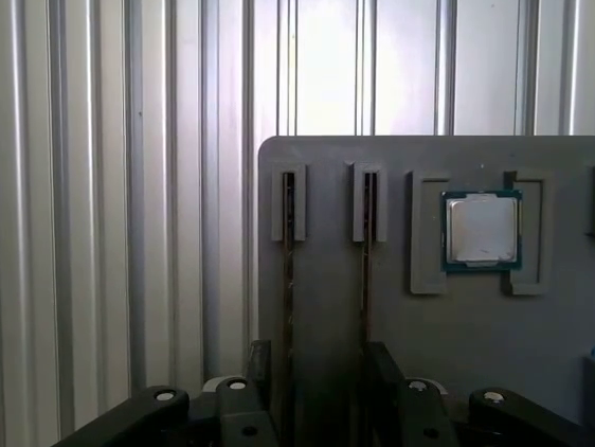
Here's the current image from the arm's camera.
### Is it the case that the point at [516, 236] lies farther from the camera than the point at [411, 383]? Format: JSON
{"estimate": true}

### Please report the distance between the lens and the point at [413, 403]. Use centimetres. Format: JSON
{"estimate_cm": 10.1}

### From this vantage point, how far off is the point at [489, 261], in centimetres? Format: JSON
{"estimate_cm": 19.3}

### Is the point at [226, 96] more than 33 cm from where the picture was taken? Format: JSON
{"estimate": false}

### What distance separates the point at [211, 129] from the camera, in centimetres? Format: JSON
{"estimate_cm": 21.1}

